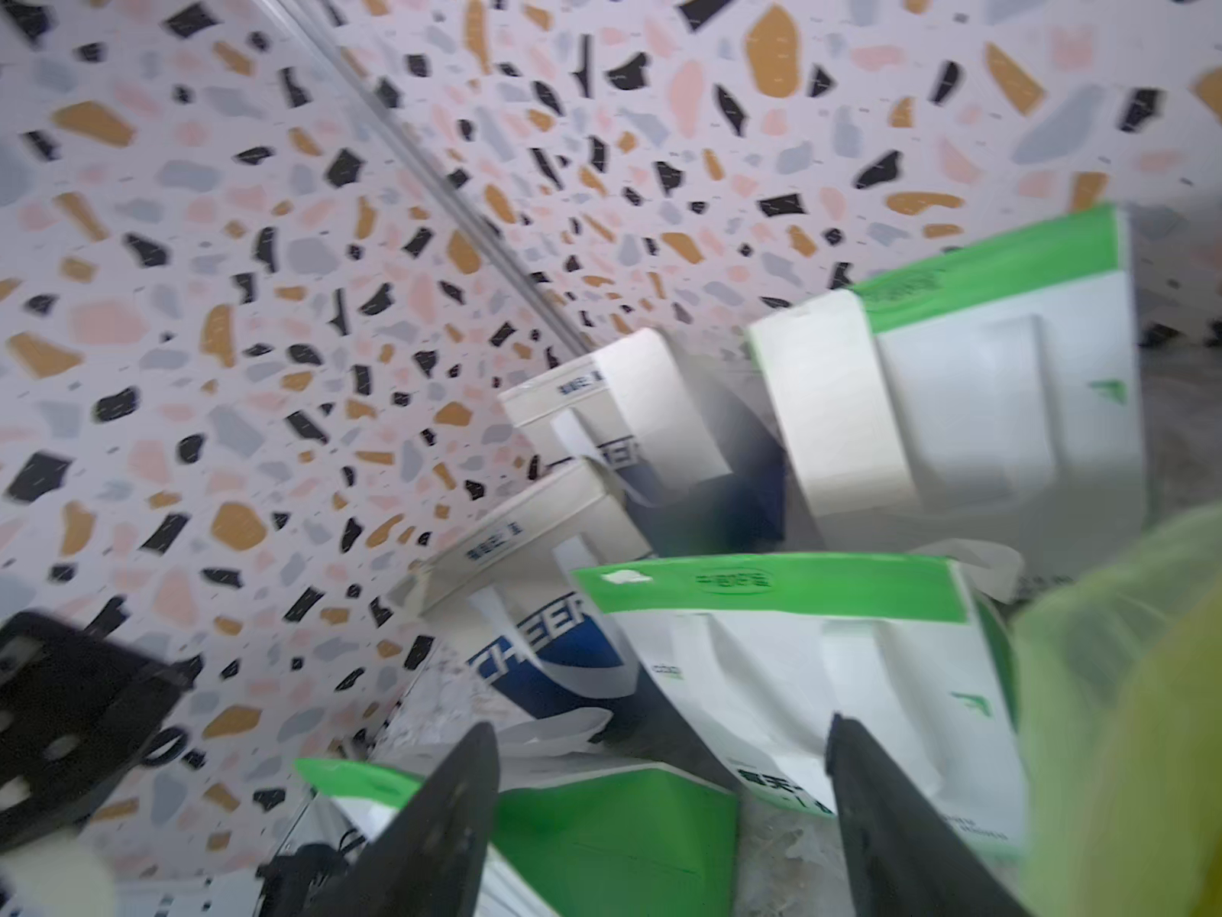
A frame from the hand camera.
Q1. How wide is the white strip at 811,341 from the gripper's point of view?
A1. 6.9 centimeters

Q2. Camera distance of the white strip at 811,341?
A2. 32.7 centimeters

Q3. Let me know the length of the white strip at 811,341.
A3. 13.5 centimeters

